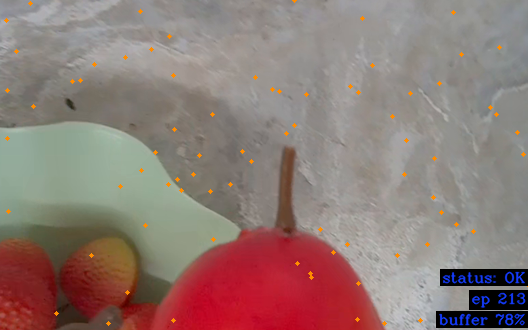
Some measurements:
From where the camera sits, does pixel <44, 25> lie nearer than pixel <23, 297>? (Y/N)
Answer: N
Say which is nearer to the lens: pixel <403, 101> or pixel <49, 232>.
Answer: pixel <49, 232>
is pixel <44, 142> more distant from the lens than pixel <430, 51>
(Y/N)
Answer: N
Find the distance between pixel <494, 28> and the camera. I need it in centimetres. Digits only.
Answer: 30.8
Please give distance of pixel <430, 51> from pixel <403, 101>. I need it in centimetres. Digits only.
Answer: 3.7
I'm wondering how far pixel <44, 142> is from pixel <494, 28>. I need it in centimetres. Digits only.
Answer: 27.6
